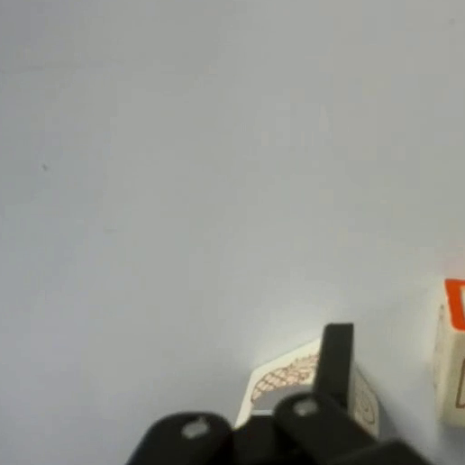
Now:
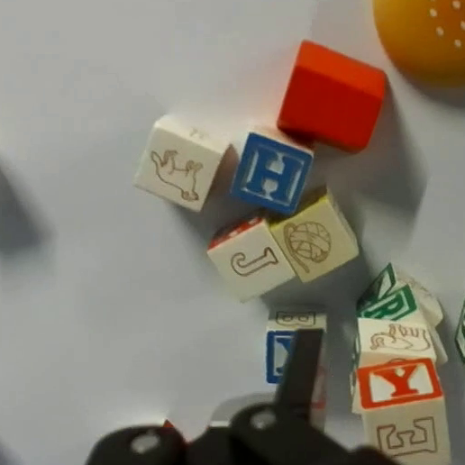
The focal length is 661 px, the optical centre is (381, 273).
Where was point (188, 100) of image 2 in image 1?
out of view
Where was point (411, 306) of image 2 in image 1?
out of view
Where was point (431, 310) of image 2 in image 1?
out of view
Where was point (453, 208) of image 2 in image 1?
out of view
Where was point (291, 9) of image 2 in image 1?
out of view
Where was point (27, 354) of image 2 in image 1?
out of view
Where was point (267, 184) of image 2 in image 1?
out of view
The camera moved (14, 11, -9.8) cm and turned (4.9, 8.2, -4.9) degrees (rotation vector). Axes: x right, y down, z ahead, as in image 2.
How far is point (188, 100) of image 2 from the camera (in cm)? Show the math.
Match in image 1: out of view, so can't triangulate
Depth by eye ≈ 29.8 cm
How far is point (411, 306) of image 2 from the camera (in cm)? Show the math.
Match in image 1: out of view, so can't triangulate
Depth by eye ≈ 28.9 cm
